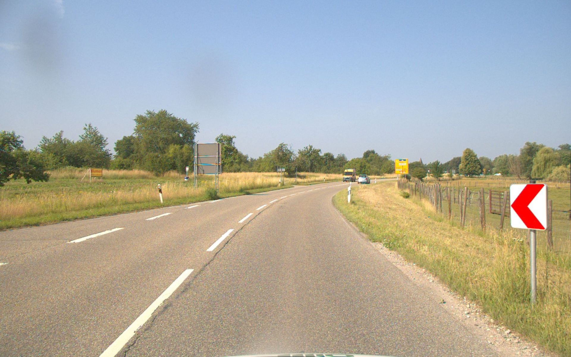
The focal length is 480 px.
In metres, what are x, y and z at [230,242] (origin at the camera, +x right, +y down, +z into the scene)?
(-1.37, 1.46, 10.99)

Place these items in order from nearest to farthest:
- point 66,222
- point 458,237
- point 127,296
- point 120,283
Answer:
1. point 127,296
2. point 120,283
3. point 458,237
4. point 66,222

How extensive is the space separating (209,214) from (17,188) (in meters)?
31.9

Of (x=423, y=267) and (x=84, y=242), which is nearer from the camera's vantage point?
(x=423, y=267)

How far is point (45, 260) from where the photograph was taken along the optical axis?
27.9ft

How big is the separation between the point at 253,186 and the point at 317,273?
43573mm

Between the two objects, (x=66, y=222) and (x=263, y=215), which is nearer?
(x=66, y=222)

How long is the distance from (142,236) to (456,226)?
11.8m

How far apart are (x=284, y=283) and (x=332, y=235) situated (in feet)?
19.5

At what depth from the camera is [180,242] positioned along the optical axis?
10930 mm

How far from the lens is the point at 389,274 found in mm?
7640

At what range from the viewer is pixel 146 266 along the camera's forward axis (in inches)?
322

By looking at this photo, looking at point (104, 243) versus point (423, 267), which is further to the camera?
point (104, 243)

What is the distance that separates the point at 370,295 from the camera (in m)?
6.38

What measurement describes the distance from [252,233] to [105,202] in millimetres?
13202

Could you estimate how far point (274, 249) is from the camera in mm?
9997

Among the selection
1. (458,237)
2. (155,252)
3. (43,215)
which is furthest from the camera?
(43,215)

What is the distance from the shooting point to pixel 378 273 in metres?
7.67

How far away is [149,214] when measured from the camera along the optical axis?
19558 millimetres

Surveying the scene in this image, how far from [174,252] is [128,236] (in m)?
2.79

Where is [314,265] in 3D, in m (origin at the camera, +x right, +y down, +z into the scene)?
(0.41, 1.48, 8.29)

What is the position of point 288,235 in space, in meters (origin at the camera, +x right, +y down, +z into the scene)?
(-0.04, 1.48, 12.34)

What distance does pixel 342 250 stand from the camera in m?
9.95
